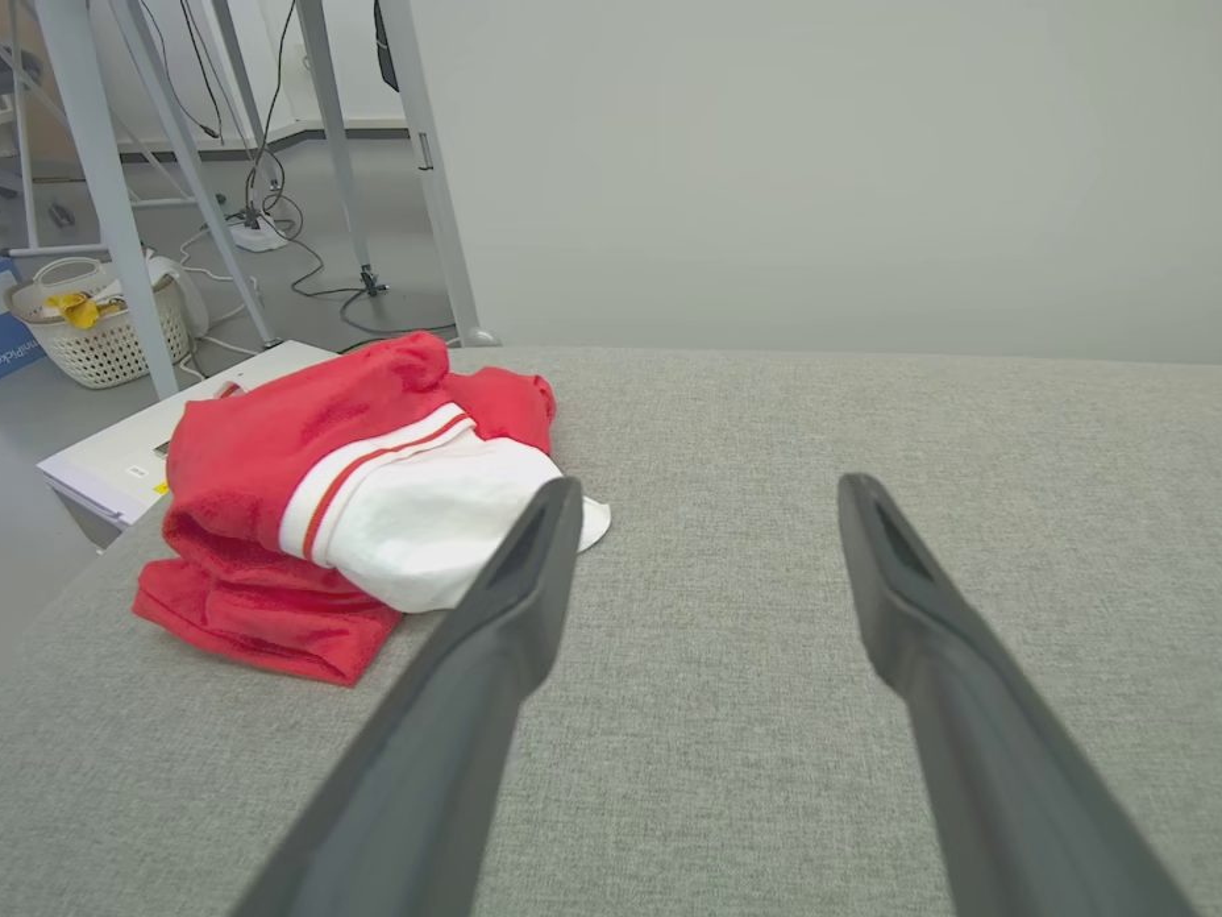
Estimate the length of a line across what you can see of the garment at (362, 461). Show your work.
Real size ≈ 13.8 cm
Edge pixels: (301, 673), (399, 338)
Size in pixels = √((399 − 301)² + (673 − 338)²) = 349 px
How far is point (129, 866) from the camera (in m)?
0.183
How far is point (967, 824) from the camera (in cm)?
6.2
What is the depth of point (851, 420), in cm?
34.8
